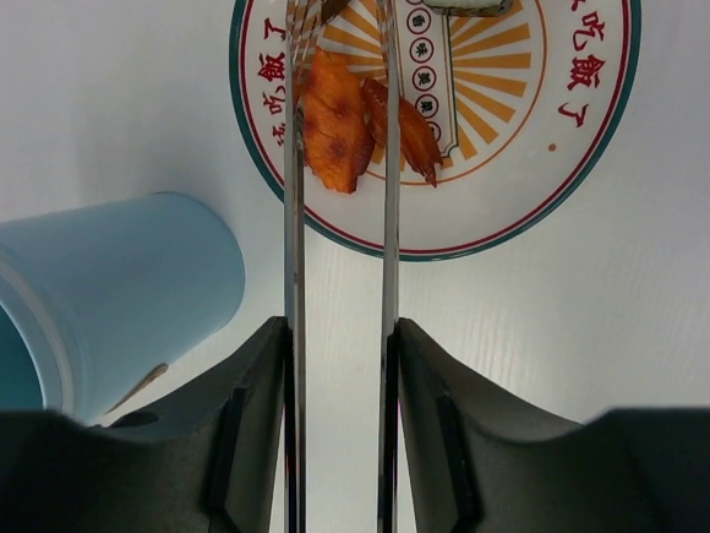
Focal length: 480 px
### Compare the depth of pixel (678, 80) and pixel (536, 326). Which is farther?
pixel (536, 326)

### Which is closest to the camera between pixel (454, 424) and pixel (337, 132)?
pixel (454, 424)

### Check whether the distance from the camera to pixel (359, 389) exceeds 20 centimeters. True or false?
True

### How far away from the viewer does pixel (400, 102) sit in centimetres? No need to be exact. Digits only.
25

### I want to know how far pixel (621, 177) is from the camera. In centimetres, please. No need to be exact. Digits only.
24

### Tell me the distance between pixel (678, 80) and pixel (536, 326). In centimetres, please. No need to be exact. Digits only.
14

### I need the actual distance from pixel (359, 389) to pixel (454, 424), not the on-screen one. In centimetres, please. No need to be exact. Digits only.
25

